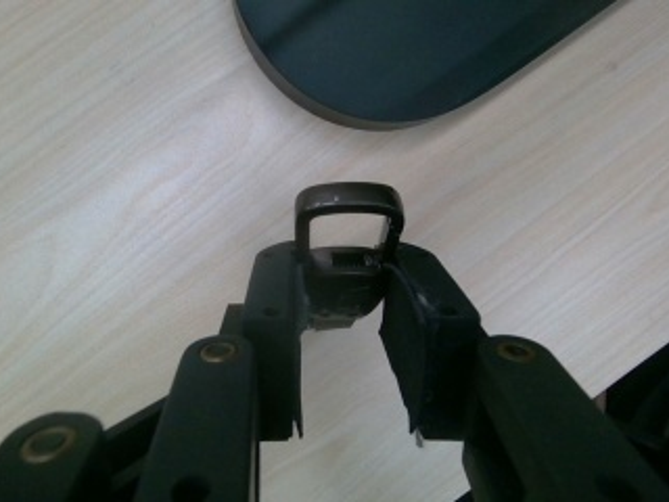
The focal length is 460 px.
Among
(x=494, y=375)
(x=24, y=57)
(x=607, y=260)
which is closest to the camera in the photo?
(x=494, y=375)

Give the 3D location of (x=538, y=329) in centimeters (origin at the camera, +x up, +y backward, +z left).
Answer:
(-4.4, -26.4, -11.4)

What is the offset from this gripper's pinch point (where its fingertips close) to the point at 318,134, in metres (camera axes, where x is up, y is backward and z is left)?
(0.067, -0.120, 0.009)

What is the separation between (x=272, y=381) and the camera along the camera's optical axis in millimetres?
76

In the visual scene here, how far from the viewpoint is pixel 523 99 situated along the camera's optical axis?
0.249 metres

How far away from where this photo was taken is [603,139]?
0.258 meters

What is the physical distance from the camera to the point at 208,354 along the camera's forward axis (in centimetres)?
7.0

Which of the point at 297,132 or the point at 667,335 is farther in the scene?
the point at 667,335

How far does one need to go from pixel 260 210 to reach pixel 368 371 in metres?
0.106

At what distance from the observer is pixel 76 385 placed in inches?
8.95

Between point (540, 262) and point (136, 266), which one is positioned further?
point (540, 262)

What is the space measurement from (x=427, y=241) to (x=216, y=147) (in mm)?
121

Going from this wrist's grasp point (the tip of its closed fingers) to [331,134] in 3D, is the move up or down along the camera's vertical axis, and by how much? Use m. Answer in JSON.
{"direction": "up", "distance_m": 0.067}

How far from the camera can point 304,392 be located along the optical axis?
24.7cm

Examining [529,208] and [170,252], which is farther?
[529,208]

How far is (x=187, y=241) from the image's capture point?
229 mm

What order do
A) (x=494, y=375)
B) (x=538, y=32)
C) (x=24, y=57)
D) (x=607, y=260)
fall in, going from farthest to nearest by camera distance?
(x=607, y=260) > (x=538, y=32) > (x=24, y=57) > (x=494, y=375)

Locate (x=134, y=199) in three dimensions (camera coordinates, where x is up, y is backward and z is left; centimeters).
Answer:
(2.6, -22.3, 10.1)

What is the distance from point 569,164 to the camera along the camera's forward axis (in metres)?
0.256

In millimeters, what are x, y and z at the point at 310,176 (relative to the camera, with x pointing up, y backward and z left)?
(38, -235, 13)

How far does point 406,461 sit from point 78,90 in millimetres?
263

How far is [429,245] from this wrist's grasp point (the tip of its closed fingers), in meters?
0.144

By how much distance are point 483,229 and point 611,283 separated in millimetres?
82

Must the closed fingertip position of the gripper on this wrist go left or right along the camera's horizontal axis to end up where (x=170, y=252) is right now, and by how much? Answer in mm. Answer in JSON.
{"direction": "left", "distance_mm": 85}

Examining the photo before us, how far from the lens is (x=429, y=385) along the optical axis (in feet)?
0.263

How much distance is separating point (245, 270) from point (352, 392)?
89mm

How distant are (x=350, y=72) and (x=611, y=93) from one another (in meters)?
0.144
